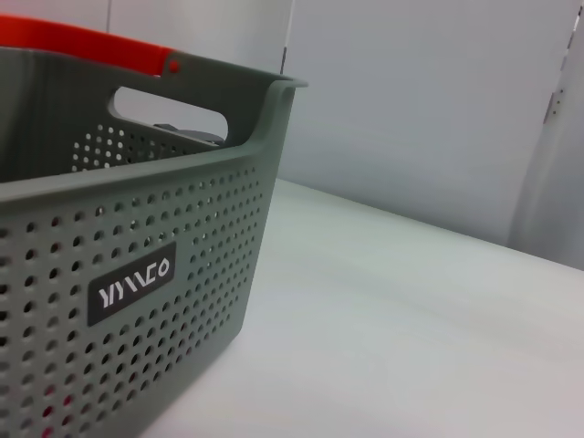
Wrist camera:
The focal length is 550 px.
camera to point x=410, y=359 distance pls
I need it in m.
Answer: 0.440 m
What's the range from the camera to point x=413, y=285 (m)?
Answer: 0.590 m
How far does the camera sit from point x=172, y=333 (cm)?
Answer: 30.0 cm
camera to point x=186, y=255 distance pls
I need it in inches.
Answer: 11.2 in
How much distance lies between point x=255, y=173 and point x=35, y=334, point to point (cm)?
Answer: 16.6 cm
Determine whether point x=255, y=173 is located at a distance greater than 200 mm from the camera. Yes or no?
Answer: yes
